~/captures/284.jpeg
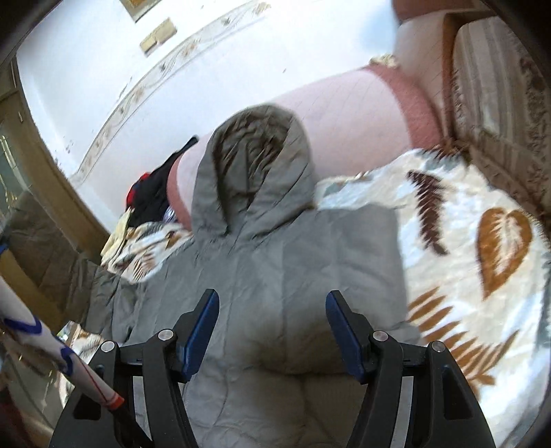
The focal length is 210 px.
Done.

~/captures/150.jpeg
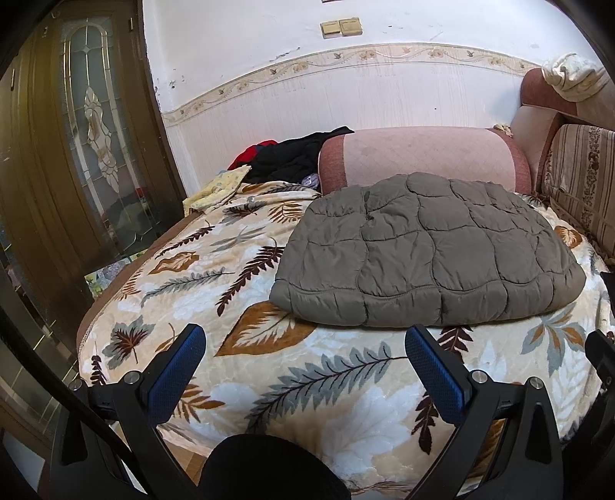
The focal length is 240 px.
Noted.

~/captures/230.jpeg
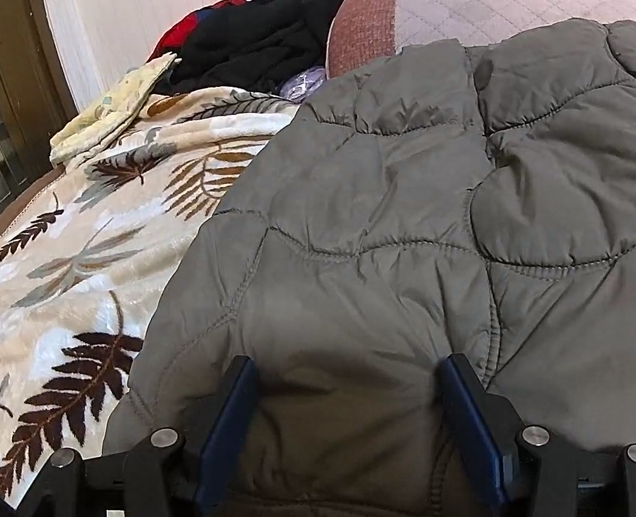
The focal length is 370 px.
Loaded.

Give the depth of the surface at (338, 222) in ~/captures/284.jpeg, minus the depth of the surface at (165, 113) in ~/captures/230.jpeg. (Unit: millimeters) -262 mm.
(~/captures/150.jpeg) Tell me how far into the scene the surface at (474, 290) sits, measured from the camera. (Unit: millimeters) Approximately 235 mm.
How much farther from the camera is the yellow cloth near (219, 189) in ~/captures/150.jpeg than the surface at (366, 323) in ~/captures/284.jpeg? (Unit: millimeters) 846 mm.
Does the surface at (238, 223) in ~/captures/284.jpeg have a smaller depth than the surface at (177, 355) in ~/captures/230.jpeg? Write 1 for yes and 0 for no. 0
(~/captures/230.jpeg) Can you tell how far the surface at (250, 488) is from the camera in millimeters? Approximately 101 mm.
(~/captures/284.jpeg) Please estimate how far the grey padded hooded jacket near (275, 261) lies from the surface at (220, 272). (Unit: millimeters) Approximately 103 mm.
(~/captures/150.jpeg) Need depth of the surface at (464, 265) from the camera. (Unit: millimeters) Approximately 252 mm.
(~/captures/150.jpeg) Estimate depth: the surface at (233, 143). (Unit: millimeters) Approximately 1084 mm.
